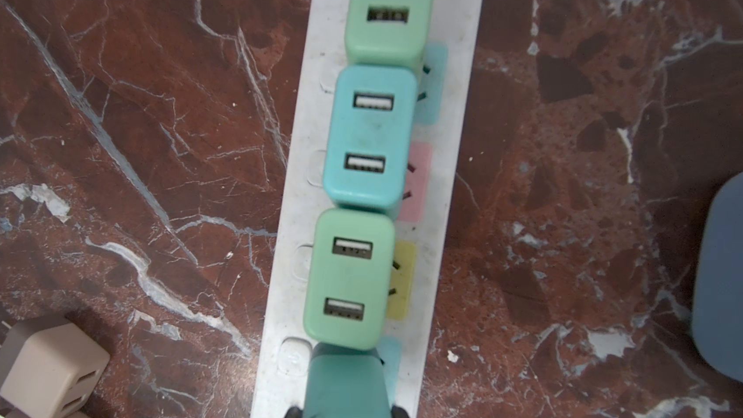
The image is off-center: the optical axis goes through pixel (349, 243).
<question>What is the 3D position of the teal cube-shaped USB charger plug relative to the camera, given as x, y, z in cm with axes x right, y down, z forward?</question>
<answer>[0.1, 3.9, 9.0]</answer>
<question>Could you estimate the x, y, z coordinates of the long white plastic power strip relative to the camera? I'd like them in cm, and the axes are x right, y down, z forward.</question>
<answer>[-2.7, 2.4, 14.2]</answer>
